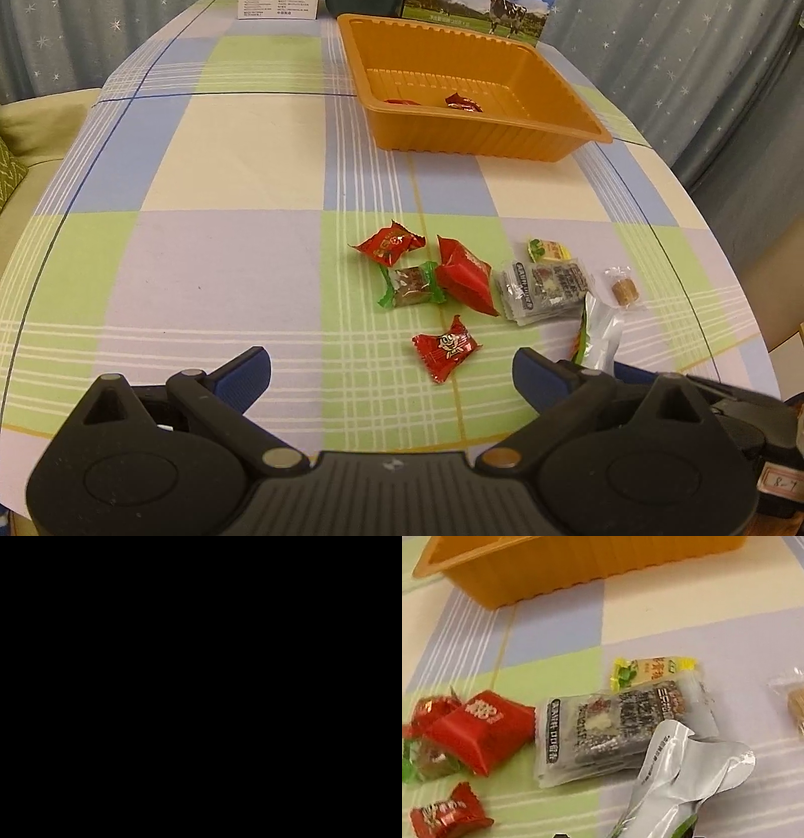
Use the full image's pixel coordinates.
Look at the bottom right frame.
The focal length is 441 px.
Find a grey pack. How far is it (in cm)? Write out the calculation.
Position in the image: (620, 722)
Opposite edges: (535, 750), (710, 699)
Apparent size = √((710 − 535)² + (750 − 699)²) = 182 px
Real size ≈ 8.5 cm
Depth = focal length × real size ÷ apparent size = 441 × 8.5 ÷ 182 = 20.6 cm
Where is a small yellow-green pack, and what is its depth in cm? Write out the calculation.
Position in the image: (652, 671)
Opposite edges: (609, 677), (681, 657)
Apparent size = √((681 − 609)² + (677 − 657)²) = 75 px
Real size ≈ 4.0 cm
Depth = focal length × real size ÷ apparent size = 441 × 4.0 ÷ 75 = 23.5 cm
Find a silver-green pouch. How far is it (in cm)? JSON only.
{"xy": [666, 799], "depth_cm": 14.1}
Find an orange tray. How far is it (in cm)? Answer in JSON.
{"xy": [607, 540], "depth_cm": 28.3}
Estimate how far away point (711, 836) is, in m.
0.18
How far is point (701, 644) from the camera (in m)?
0.25
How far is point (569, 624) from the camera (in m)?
0.29
